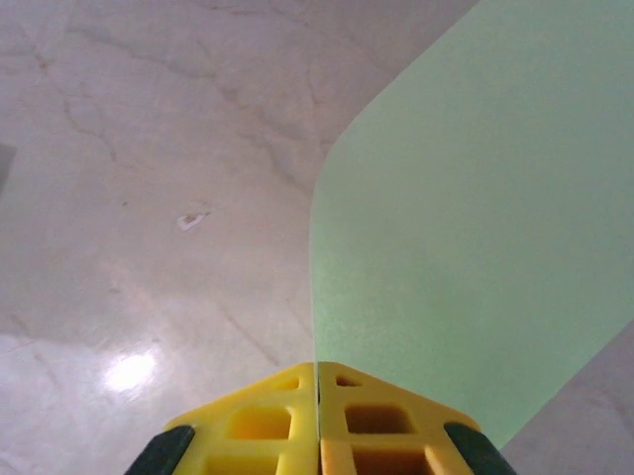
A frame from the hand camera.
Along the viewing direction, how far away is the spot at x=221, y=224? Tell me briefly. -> Depth: 13.3 centimeters.
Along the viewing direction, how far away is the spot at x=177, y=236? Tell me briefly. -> Depth: 13.4 centimeters.
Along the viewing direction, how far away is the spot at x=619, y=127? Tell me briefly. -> Depth: 12.1 centimeters.
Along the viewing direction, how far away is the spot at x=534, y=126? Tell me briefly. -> Depth: 12.4 centimeters.
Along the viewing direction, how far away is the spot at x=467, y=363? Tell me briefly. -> Depth: 11.6 centimeters.
